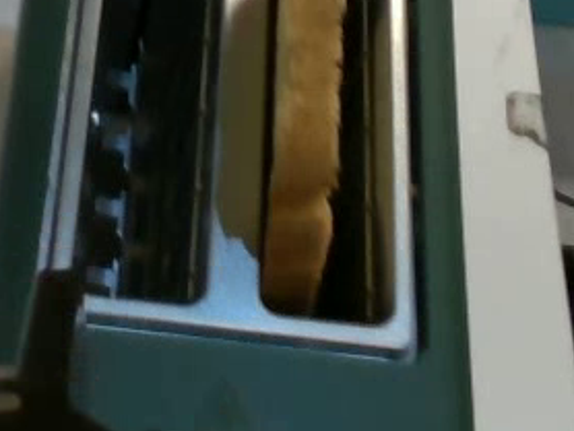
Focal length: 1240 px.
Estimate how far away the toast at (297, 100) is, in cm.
29.2
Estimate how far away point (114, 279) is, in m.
0.394
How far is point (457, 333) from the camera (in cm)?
31.4
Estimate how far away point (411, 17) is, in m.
0.360
